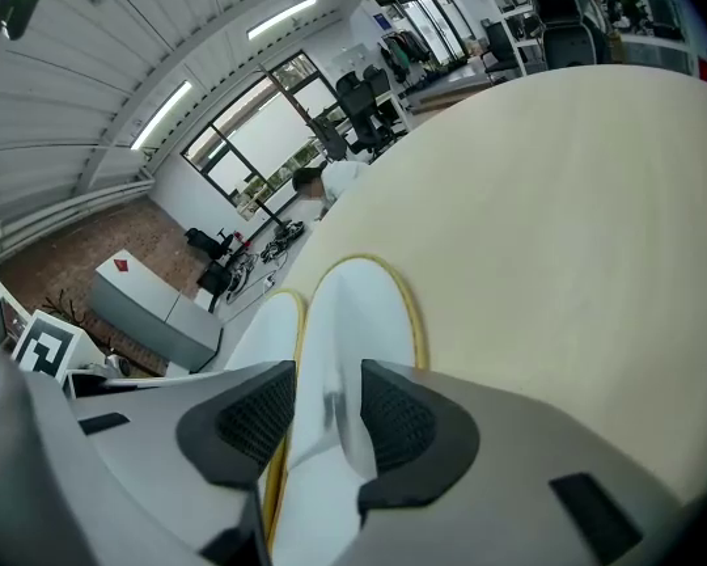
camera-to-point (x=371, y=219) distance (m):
0.3
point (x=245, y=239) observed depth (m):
4.2
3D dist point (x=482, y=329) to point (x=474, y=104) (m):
0.5
